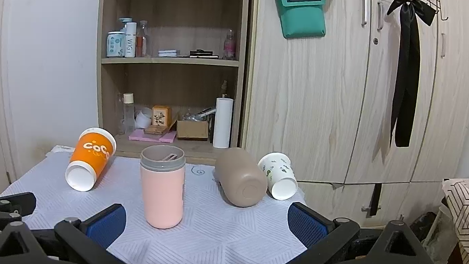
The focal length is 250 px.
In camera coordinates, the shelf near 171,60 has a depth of 76.0 centimeters.
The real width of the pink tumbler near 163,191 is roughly 5.8 centimeters.
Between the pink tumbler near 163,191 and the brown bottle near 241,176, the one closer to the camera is the pink tumbler.
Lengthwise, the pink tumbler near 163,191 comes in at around 12.2 centimeters.
